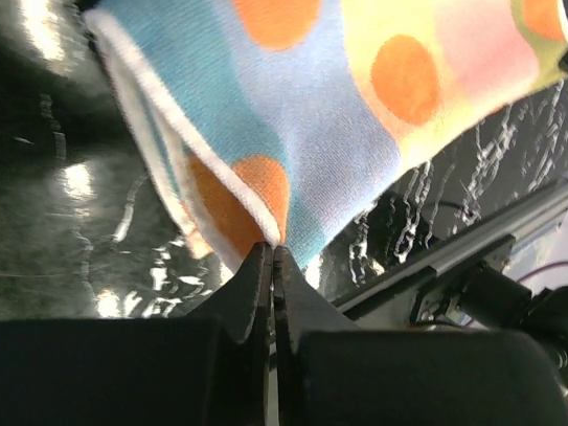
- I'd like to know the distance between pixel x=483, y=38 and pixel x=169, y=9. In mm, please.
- About 179mm.
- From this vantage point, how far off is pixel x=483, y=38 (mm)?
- About 227mm.
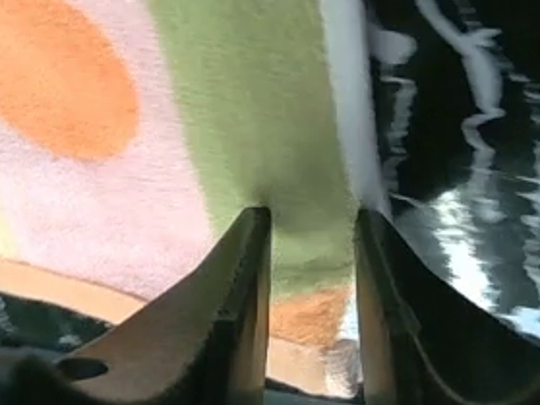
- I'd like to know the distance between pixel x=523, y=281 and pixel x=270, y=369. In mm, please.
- About 69mm.
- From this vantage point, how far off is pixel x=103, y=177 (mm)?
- About 168mm.
